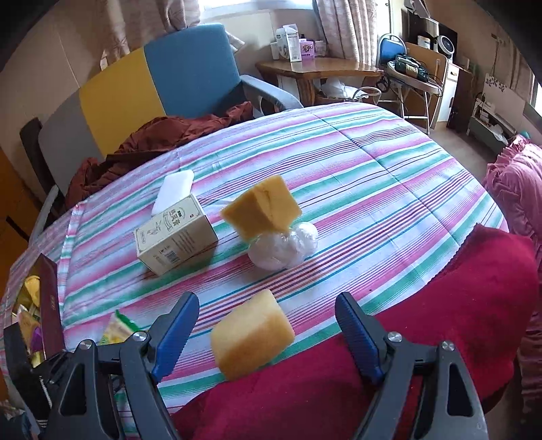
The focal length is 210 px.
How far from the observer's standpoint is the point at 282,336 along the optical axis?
0.141 meters

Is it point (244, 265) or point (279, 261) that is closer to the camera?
point (279, 261)

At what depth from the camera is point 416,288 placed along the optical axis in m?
0.184

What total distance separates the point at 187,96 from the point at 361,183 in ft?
2.824

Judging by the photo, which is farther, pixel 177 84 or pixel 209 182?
pixel 177 84

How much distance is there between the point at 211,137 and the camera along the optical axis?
43.1cm

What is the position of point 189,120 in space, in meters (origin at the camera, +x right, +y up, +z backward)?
(-0.248, 0.376, -0.568)

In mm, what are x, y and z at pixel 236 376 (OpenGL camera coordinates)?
(-23, -108, -133)

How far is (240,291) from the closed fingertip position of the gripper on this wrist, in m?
0.100

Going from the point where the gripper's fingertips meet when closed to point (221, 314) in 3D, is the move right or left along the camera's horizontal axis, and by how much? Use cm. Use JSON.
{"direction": "left", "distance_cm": 4.9}

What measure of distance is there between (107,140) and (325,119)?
0.956 metres

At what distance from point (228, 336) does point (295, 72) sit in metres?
0.929

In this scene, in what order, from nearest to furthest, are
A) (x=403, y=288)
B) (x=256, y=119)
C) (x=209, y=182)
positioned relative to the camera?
(x=403, y=288) < (x=209, y=182) < (x=256, y=119)

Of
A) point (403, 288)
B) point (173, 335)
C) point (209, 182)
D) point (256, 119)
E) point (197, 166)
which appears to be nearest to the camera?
point (173, 335)

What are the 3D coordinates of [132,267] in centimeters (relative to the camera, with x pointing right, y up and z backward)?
(-19.9, -4.7, -26.3)

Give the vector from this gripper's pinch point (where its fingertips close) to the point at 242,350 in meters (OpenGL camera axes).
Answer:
(-0.019, -0.047, -0.005)

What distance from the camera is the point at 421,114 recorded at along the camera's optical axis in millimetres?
1158

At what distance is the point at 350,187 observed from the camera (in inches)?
11.26

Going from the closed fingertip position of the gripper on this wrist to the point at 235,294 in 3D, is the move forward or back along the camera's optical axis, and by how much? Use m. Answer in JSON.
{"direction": "forward", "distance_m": 0.091}

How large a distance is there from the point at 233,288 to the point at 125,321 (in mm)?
150

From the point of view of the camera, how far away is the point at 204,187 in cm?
33.5

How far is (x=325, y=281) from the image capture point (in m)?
0.213

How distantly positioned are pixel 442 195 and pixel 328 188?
0.210 m

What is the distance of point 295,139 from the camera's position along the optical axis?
1.240 feet

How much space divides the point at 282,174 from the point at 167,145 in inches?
15.14

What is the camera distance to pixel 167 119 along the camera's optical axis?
1.592 feet

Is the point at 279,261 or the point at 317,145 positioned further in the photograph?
the point at 317,145
